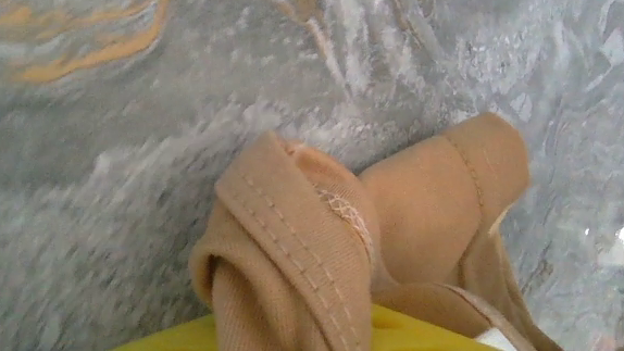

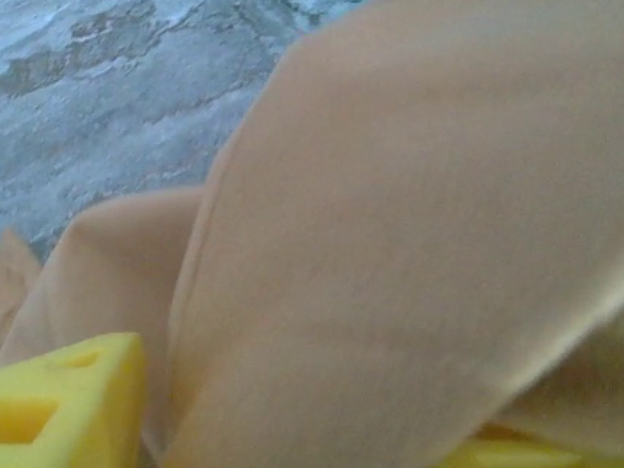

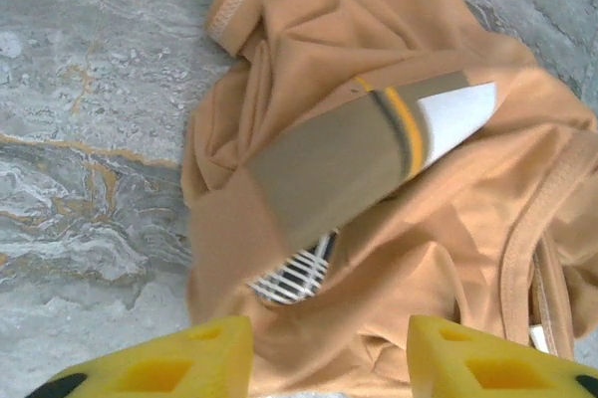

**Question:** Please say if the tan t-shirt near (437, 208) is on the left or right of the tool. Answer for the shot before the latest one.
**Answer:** Right for the tan t-shirt near (437, 208).

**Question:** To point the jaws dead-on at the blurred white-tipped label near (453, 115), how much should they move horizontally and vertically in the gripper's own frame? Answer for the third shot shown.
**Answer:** Translate 4.6 centimetres right and 3.4 centimetres up.

